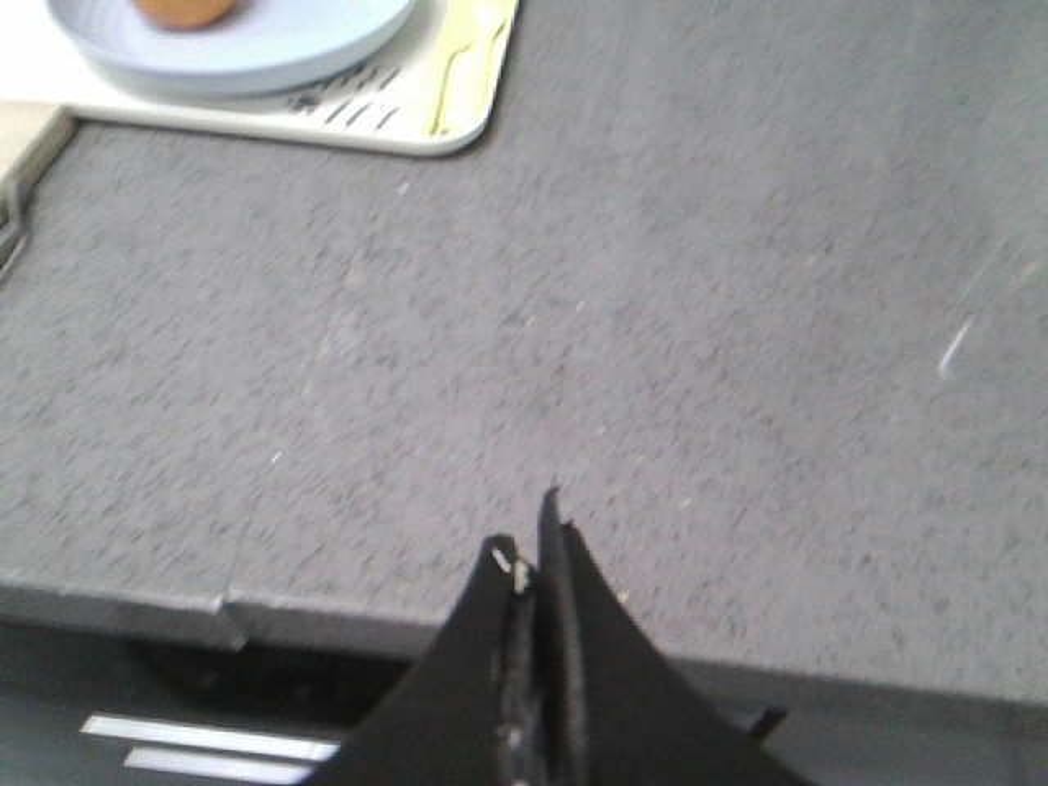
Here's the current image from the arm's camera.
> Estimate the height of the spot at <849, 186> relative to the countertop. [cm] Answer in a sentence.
It's 0.0 cm up.
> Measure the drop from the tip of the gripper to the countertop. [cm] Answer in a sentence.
The tips are 16.7 cm up.
